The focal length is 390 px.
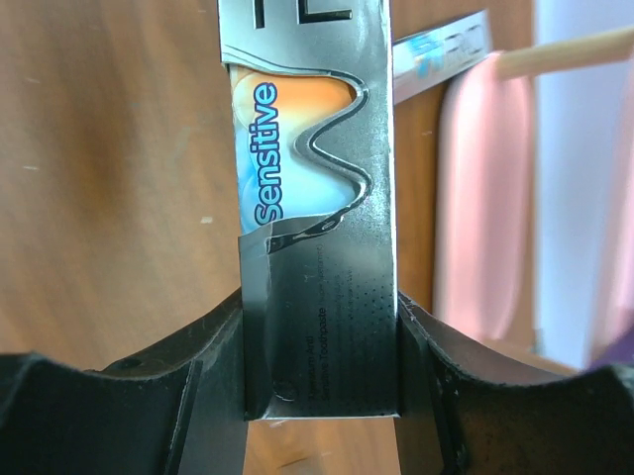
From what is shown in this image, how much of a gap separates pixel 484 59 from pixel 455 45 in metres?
0.075

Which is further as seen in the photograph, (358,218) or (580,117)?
(580,117)

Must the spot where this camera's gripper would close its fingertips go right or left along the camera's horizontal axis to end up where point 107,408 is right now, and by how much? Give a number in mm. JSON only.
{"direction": "left", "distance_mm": 26}

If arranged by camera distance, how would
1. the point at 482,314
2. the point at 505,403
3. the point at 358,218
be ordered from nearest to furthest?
the point at 505,403, the point at 358,218, the point at 482,314

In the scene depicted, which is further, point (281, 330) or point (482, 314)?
point (482, 314)

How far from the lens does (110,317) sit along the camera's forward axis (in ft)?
0.863

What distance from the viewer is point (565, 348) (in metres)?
0.727

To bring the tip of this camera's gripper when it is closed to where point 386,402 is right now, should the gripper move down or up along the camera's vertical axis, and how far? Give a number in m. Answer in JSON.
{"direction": "down", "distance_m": 0.027}

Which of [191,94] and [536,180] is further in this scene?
[536,180]

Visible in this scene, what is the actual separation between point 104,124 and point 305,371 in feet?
0.715

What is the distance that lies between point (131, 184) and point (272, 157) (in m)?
0.187

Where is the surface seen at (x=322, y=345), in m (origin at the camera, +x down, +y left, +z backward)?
(0.029, 0.001, -0.110)

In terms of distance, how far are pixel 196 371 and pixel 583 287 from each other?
75.5 centimetres

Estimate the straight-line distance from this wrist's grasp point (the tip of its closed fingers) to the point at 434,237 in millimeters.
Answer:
355

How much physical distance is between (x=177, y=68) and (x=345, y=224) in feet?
0.718

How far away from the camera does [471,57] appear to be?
0.400 metres

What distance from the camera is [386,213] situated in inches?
4.33

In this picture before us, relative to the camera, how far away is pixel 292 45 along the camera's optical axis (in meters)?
0.107

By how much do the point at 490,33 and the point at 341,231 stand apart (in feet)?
1.633

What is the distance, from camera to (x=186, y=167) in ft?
0.913

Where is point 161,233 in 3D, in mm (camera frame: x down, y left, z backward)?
(-8, 116, -275)

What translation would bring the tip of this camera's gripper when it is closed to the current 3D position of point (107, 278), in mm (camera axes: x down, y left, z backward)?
(5, 144, -109)

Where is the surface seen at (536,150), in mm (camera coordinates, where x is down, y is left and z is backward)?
(-147, -334, -610)

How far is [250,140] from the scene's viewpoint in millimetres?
110

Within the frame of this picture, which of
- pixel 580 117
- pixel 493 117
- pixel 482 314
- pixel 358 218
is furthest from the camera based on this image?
pixel 580 117

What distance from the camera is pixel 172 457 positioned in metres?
0.066

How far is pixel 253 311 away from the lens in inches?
4.42
